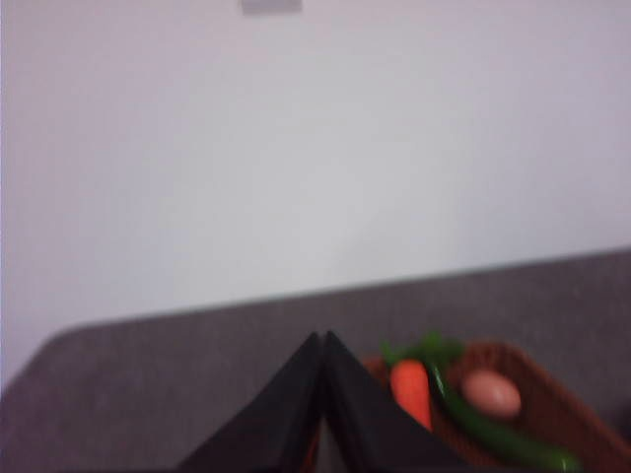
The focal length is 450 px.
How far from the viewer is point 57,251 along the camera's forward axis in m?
0.72

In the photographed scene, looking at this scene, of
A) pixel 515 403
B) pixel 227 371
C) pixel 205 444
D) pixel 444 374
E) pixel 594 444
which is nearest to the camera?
pixel 205 444

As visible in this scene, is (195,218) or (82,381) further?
(195,218)

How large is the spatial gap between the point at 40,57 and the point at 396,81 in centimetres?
53.5

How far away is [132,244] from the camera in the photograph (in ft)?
2.42

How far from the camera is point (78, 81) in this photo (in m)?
0.67

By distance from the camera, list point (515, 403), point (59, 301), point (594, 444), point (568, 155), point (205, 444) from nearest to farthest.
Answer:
point (205, 444) < point (594, 444) < point (515, 403) < point (59, 301) < point (568, 155)

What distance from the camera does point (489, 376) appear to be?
46.9cm

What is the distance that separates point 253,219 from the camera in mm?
756

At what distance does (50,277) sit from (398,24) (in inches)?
27.23

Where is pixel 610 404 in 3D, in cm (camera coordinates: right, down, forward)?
(31.3, 18.2, 48.7)

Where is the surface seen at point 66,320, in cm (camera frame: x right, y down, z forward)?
(-43.1, 14.1, 75.7)

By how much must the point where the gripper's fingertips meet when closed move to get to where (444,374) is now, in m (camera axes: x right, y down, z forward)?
(0.128, 0.117, 0.355)

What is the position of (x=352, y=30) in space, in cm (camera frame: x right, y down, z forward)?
(4.6, -32.4, 70.3)

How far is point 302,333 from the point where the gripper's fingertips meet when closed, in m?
0.58

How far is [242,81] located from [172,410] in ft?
1.58

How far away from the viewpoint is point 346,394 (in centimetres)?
8.7

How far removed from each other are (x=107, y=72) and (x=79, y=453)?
1.693 feet

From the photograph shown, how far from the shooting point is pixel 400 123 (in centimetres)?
75.1

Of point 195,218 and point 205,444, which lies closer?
point 205,444

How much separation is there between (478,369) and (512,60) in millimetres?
527

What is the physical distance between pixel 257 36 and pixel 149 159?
25.3 cm

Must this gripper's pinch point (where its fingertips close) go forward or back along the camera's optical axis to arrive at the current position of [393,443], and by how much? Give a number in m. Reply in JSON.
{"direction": "back", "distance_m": 0.051}

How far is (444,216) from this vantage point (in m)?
0.81

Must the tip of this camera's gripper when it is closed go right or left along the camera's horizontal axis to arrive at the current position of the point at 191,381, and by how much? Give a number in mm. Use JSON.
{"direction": "left", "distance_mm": 175}

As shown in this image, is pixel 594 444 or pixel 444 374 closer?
pixel 594 444

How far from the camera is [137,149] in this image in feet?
2.29
